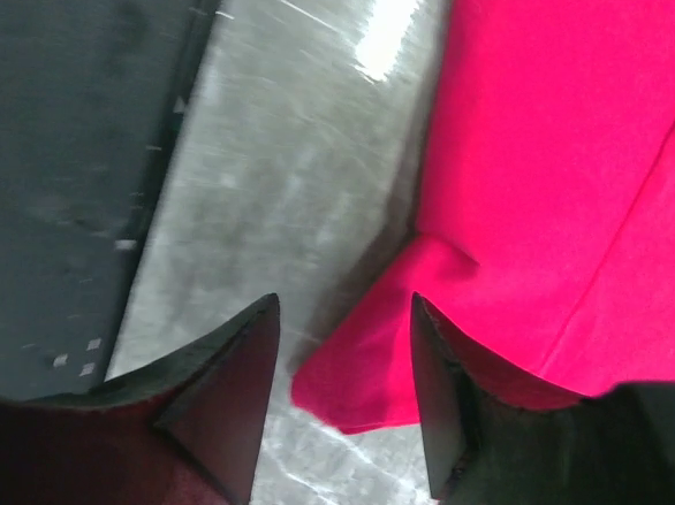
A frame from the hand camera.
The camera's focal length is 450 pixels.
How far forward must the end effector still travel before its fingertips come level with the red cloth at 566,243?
3.2 cm.
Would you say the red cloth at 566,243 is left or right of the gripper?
Right.
